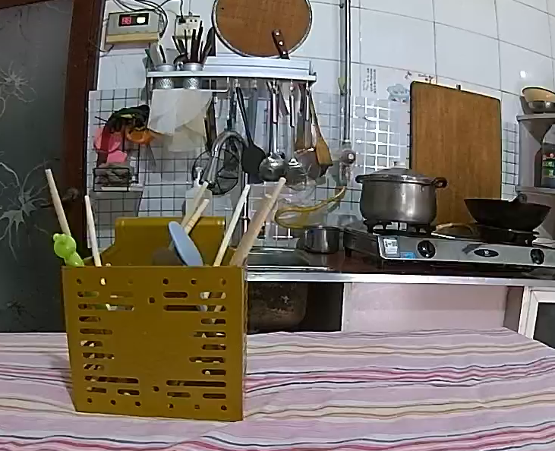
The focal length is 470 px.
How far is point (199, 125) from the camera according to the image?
157.6 cm

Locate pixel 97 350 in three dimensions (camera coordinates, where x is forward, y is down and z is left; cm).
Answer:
(36.0, 10.0, 15.1)

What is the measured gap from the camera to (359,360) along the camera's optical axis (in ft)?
1.636

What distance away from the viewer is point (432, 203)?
140.2 cm

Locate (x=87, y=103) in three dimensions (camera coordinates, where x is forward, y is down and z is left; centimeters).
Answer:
(163.0, -48.5, 70.0)

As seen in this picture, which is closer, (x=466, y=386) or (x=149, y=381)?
(x=149, y=381)

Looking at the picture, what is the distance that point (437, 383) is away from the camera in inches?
17.08

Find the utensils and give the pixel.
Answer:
(231, 225)

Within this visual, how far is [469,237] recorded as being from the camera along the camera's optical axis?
4.883ft

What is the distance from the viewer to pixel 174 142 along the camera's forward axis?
1548 mm

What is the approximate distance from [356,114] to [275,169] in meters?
0.419

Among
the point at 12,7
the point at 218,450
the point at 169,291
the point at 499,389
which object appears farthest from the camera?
the point at 12,7

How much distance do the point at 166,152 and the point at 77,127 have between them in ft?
1.187

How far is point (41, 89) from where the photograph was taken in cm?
161.8

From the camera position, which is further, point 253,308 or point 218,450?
point 253,308

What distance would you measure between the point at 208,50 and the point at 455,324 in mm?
1268

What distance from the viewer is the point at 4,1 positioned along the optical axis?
1556 millimetres

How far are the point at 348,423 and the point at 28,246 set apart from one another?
165.7 cm
